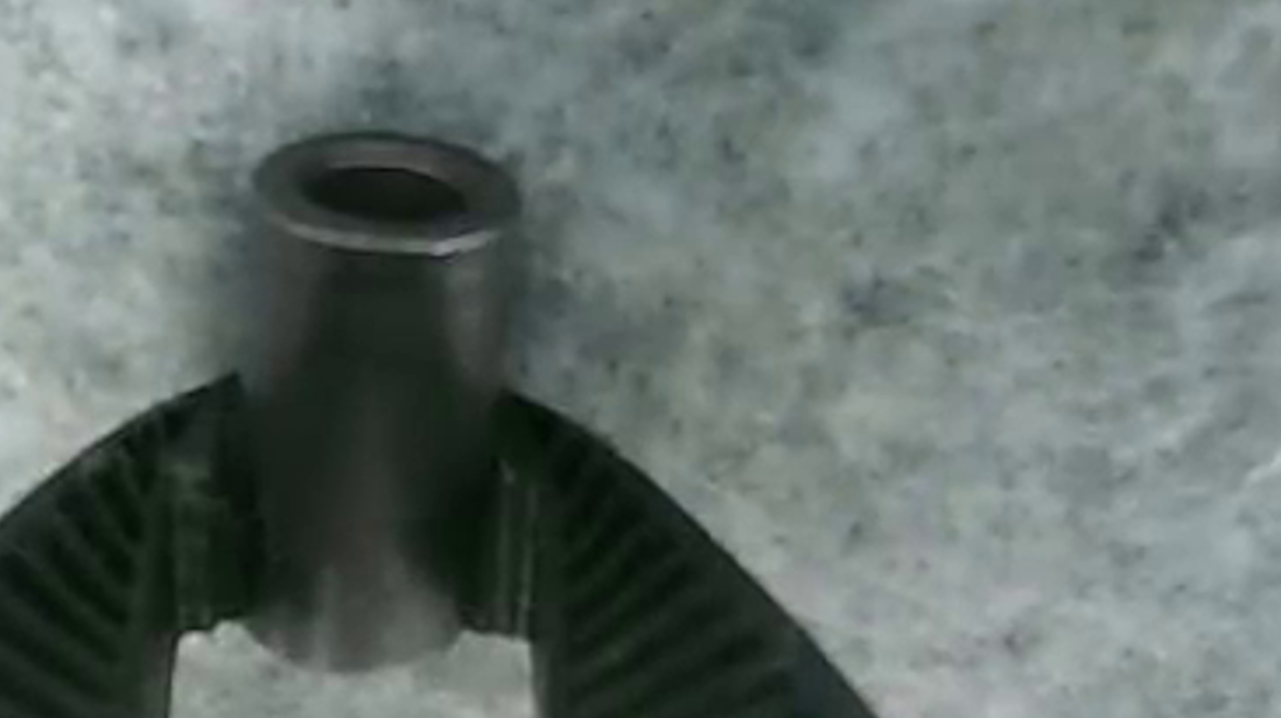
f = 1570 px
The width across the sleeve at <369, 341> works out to seventeen millimetres.
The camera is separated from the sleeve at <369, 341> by one hundred one millimetres.
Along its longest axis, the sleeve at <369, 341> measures thirty-nine millimetres.
